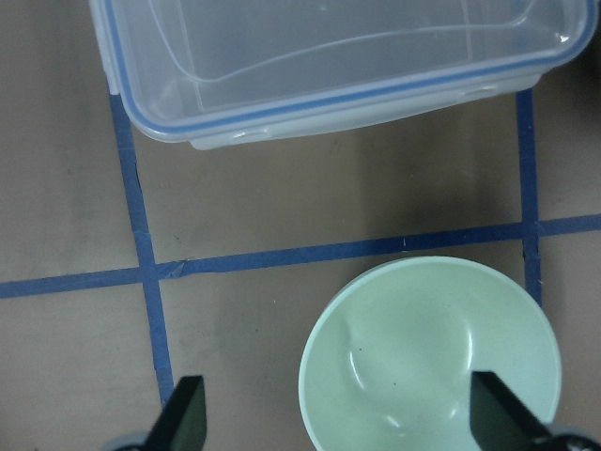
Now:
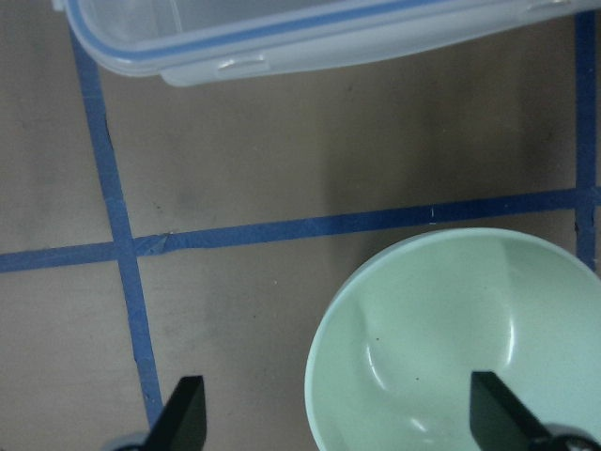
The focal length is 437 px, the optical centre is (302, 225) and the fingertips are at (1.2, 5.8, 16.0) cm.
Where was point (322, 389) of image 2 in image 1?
[313, 392]
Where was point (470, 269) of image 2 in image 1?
[436, 290]
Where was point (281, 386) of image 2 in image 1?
[279, 391]
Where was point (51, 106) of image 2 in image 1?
[91, 156]
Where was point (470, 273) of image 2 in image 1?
[436, 294]
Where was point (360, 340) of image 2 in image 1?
[345, 350]
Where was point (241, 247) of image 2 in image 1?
[246, 271]
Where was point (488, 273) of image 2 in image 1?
[450, 294]
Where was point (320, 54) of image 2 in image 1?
[309, 127]
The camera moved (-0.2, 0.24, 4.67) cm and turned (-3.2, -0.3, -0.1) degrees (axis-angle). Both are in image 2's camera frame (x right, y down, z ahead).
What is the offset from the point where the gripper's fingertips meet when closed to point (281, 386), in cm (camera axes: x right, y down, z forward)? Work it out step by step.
Same point in image 1: (279, 391)
Lens distortion: small
Corrected for the turn = (279, 391) rotated by (3.2, 0.3, 0.1) degrees = (281, 364)
Disparity in y = 364 - 386 = -22 px
Pixels from centre = 364 - 225 = 139 px
Depth = (focal length * move down - pixels from centre * move ahead) / disparity = (437 * 0.24 - 139 * 4.67) / (-22) = (104.88 - 649.13) / (-22) = -544.25 / (-22) = 24.7 cm
Right of the camera = (x - centre x) * depth / focal length = (281 - 302) * 24.7 / 437 = -1.2 cm
Down from the camera = (y - centre y) * depth / focal length = (386 - 225) * 24.7 / 437 = 9.1 cm
Offset = (right, down, depth) - fingertips = (-1.2, 9.1, 24.7) - (1.2, 5.8, 16.0) = (-2.4, 3.3, 8.7) cm
Is that point where the fingertips would close? no
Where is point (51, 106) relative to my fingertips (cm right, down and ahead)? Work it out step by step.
Same point in image 1: (91, 156)
Lens distortion: small
Corrected for the turn = (91, 156) rotated by (3.2, 0.3, 0.1) degrees = (92, 131)
Disparity in x = 92 - 51 = 41 px
Pixels from centre = 92 - 302 = -210 px
Depth = (focal length * move right - pixels from centre * move ahead) / disparity = (437 * (-0.2) - (-210) * 4.67) / 41 = (-87.4 - (-980.7)) / 41 = 893.3 / 41 = 21.8 cm
Right of the camera = (x - centre x) * depth / focal length = (51 - 302) * 21.8 / 437 = -12.5 cm
Down from the camera = (y - centre y) * depth / focal length = (106 - 225) * 21.8 / 437 = -5.9 cm
Offset = (right, down, depth) - fingertips = (-12.5, -5.9, 21.8) - (1.2, 5.8, 16.0) = (-13.7, -11.7, 5.8) cm
Is that point where the fingertips would close? no
